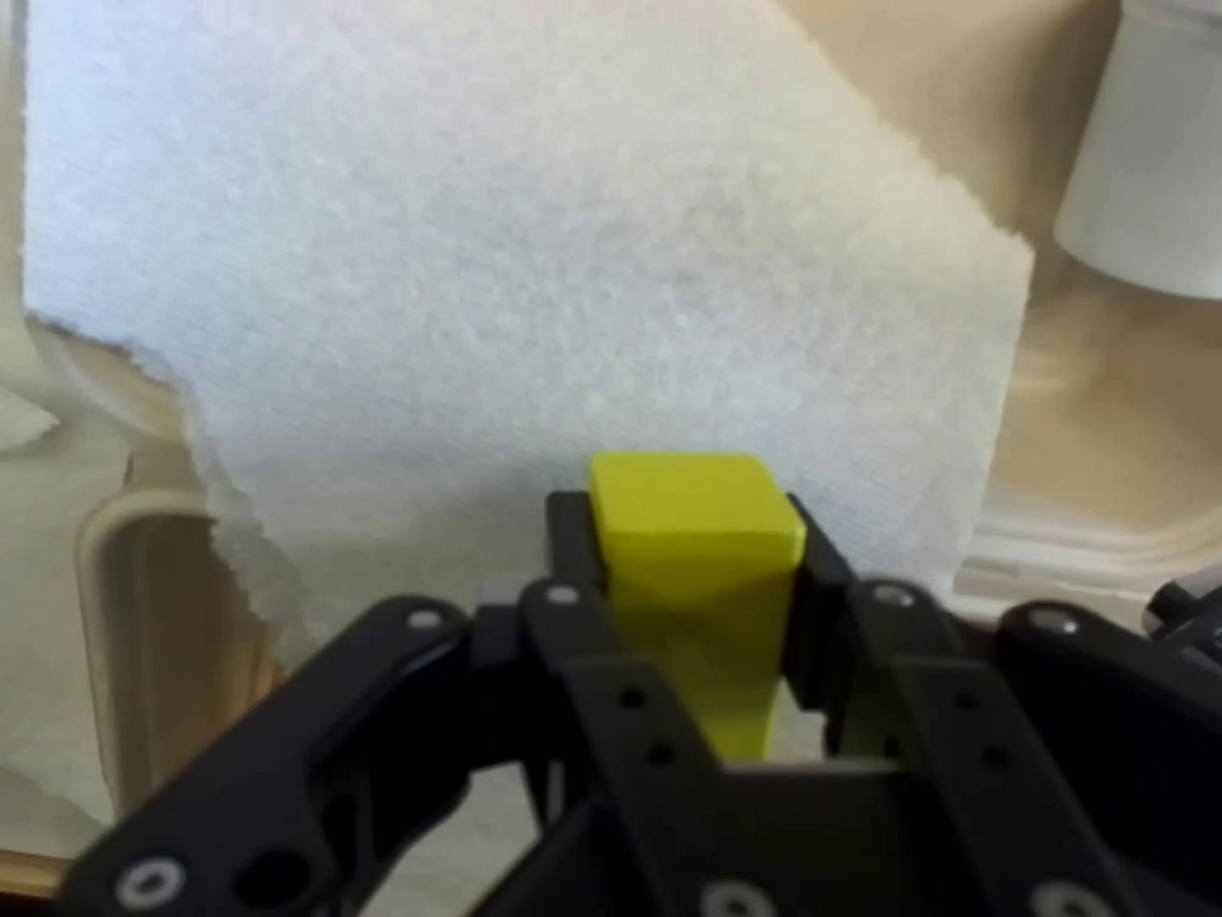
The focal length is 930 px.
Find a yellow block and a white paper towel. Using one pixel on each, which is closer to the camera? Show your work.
Yellow block: at (695, 573), depth ≈ 14.2 cm
White paper towel: at (542, 255), depth ≈ 17.3 cm
Comparison: 14.2 < 17.3
Closer: yellow block
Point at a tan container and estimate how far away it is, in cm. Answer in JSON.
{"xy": [1116, 459], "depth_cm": 19.5}
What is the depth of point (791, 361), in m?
0.178
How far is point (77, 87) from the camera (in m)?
0.150
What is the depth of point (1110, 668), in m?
0.110
